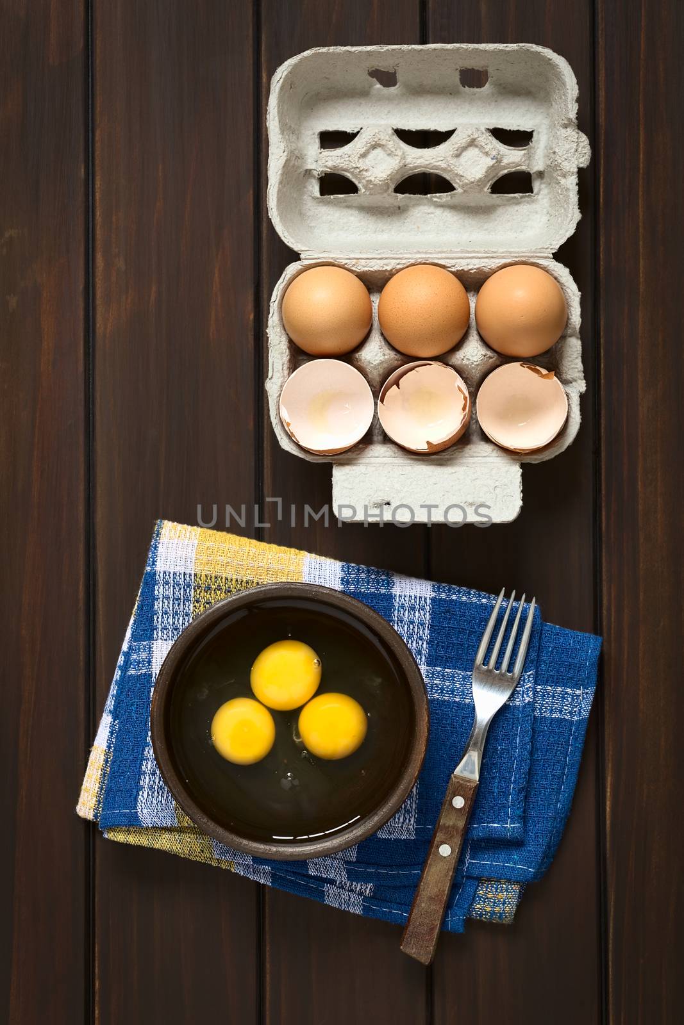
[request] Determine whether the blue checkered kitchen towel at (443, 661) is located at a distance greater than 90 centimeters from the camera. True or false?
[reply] false
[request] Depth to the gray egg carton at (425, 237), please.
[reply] Close to 57.1 centimeters.
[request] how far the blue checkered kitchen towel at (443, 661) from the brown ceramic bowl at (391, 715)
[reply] ~6.0 centimeters
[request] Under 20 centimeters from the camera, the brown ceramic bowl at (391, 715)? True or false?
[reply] false
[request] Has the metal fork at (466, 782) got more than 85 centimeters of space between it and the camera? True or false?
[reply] false
